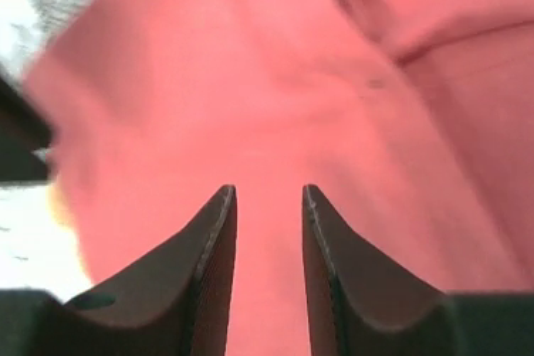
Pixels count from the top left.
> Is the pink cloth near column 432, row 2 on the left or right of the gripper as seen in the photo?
right
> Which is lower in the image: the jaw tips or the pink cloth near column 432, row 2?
the jaw tips
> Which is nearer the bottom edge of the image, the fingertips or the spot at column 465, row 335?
the spot at column 465, row 335
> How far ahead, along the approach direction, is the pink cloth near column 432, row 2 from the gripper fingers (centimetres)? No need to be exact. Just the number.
11
